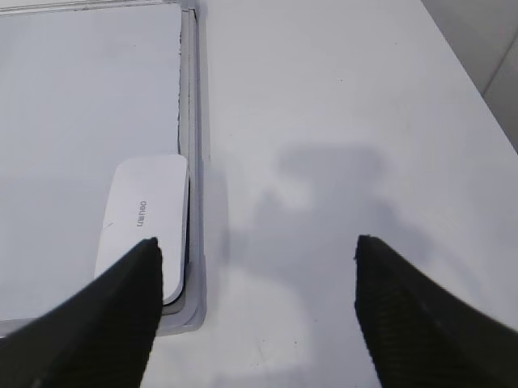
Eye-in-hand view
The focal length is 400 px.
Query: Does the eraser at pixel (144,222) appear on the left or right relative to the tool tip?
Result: Left.
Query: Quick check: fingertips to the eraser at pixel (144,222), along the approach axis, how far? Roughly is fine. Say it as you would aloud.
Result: Fifteen centimetres.
